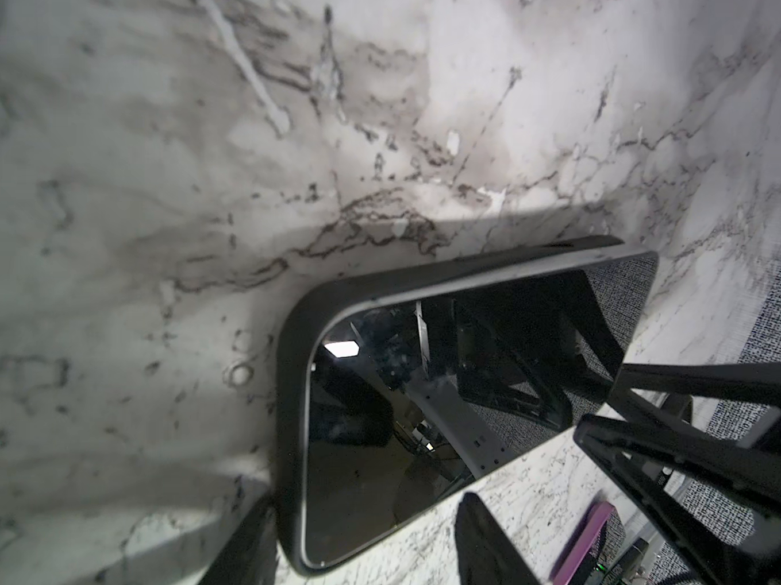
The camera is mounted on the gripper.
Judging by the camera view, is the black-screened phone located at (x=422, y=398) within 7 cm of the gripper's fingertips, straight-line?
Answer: Yes
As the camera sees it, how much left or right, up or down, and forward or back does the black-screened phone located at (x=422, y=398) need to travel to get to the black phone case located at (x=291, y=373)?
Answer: 3.0 cm to the left, 1.0 cm up and 2.1 cm back
